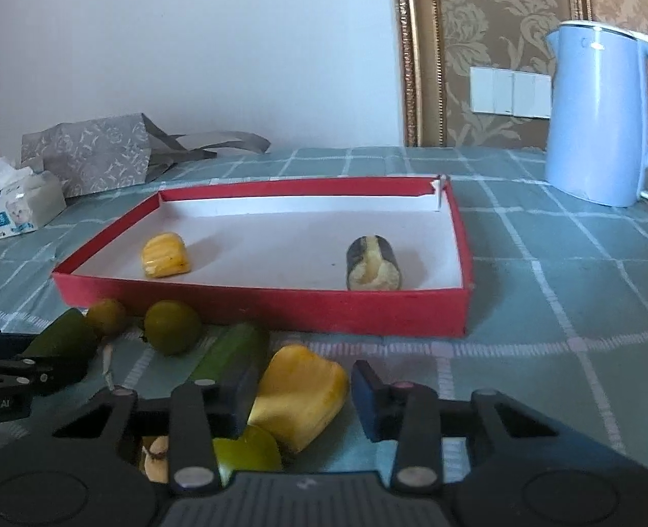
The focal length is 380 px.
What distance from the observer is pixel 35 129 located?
2.700 ft

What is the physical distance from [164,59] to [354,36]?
1.402 feet

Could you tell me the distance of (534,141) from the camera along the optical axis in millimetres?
650

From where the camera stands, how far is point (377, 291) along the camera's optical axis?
0.659ft

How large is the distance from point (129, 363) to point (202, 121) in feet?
2.35

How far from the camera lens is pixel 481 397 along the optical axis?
3.30 inches

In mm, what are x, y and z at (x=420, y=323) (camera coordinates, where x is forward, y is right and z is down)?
(207, 54, 33)

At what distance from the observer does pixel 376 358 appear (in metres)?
0.21

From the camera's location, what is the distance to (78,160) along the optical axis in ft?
1.74

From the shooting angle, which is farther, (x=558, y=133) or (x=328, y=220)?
(x=558, y=133)

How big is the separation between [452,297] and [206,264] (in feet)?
0.67

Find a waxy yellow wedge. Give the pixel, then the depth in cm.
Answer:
(300, 396), 15.8 cm

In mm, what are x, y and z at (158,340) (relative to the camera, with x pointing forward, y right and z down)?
(208, -98, 45)

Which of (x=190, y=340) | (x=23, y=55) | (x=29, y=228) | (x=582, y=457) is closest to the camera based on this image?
(x=582, y=457)

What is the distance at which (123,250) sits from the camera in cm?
34.3

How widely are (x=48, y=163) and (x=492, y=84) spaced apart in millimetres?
814

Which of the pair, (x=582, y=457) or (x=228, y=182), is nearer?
(x=582, y=457)

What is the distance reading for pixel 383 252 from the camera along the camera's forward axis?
0.790 ft
